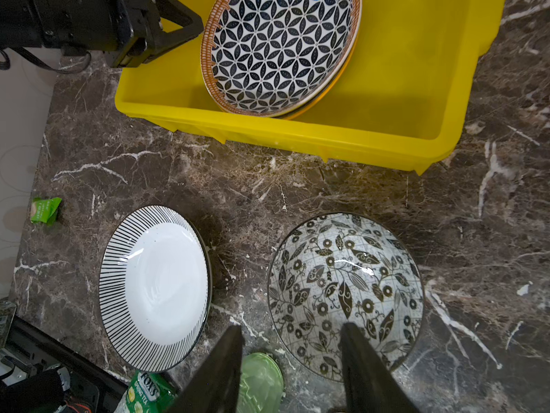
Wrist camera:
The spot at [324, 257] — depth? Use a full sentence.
The spot at [324, 257] sits 8.7 inches from the camera.
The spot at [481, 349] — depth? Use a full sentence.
The spot at [481, 349] sits 7.8 inches from the camera.
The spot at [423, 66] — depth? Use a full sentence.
The spot at [423, 66] sits 9.4 inches from the camera.
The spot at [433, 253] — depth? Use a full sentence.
The spot at [433, 253] sits 8.7 inches from the camera.
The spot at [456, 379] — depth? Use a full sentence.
The spot at [456, 379] sits 8.0 inches from the camera.
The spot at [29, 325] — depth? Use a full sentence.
The spot at [29, 325] sits 19.6 inches from the camera.
